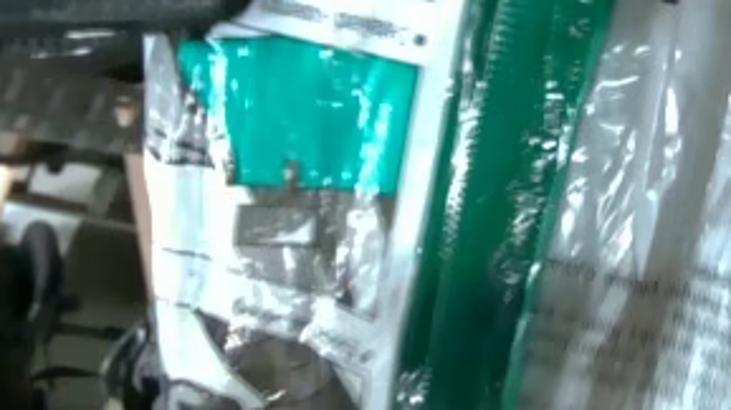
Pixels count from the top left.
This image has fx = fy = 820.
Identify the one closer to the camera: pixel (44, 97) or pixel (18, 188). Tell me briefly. Pixel (44, 97), I think.
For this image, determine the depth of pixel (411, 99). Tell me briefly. 4.9 in from the camera.
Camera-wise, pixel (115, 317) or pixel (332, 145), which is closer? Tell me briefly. Should be pixel (332, 145).
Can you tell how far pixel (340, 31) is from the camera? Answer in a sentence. The camera is 5.0 in from pixel (340, 31).
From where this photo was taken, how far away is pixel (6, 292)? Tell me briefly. Somewhere near 95.5 in.
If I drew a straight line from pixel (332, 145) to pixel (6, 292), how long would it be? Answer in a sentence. It's about 98.4 in.
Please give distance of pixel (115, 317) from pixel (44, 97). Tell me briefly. Somewhere around 84.0 in.
